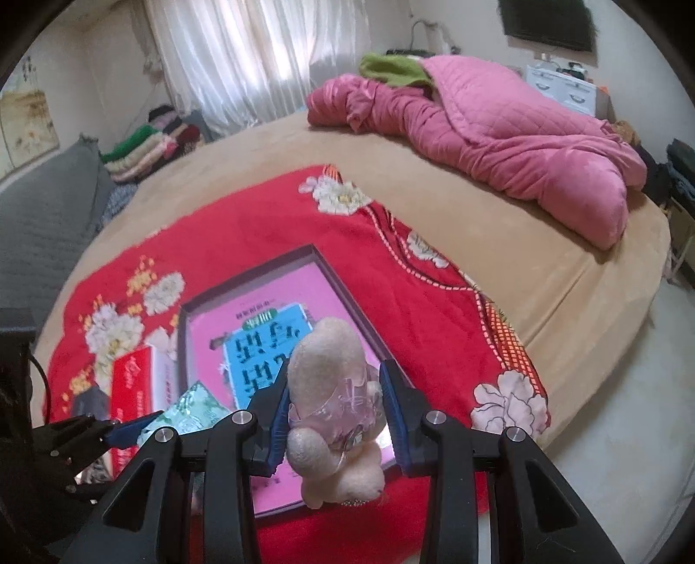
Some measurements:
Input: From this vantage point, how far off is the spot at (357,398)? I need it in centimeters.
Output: Around 10 centimeters
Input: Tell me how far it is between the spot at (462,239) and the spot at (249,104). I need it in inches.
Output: Around 102 inches
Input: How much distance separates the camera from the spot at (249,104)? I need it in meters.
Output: Around 1.97 meters
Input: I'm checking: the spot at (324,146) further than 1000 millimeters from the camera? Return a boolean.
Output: False
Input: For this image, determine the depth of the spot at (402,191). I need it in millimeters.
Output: Around 510 millimeters
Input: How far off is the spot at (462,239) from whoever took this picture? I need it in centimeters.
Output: Around 38 centimeters
